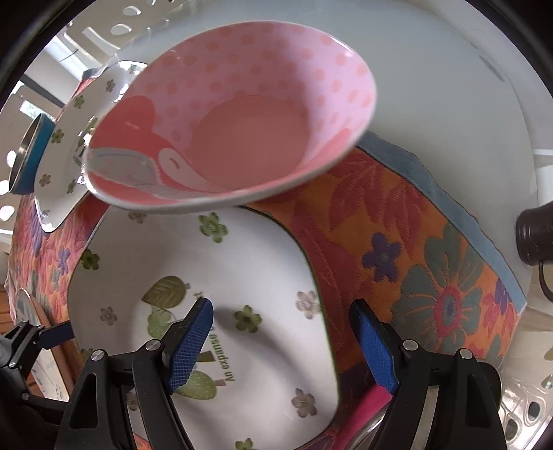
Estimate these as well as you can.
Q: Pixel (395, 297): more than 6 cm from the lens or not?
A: yep
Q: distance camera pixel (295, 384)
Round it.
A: 9 cm
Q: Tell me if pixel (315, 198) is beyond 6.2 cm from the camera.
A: yep
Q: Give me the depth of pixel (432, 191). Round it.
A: 12 cm
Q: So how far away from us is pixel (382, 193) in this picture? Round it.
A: 12 cm
